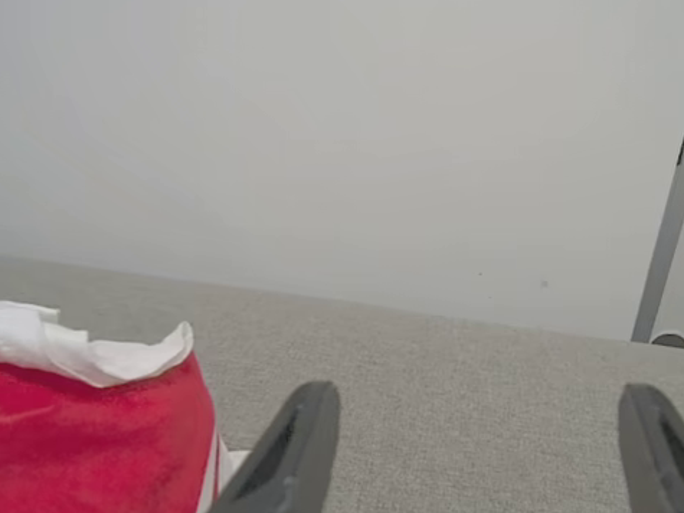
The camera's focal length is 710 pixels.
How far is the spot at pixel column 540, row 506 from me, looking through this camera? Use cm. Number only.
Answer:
29.4
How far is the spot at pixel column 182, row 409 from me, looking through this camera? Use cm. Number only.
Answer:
24.2
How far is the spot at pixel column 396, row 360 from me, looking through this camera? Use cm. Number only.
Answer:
40.4
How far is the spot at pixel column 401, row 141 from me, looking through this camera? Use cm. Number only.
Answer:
66.2
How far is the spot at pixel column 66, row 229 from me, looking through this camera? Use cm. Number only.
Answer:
76.2
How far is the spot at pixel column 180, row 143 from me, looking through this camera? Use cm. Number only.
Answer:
70.5
